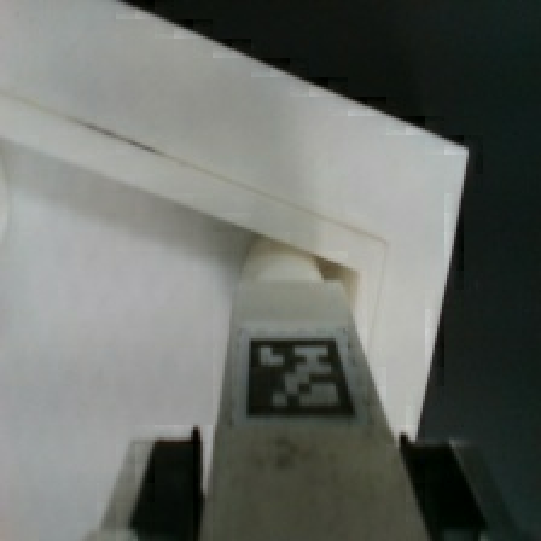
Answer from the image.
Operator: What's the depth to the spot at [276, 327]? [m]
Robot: 0.091m
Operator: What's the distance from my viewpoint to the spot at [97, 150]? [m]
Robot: 0.108m
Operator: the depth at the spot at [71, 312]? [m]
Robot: 0.142m
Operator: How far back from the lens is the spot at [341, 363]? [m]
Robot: 0.074m
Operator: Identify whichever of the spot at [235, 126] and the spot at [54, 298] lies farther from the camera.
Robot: the spot at [54, 298]
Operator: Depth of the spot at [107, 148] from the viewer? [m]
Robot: 0.108m
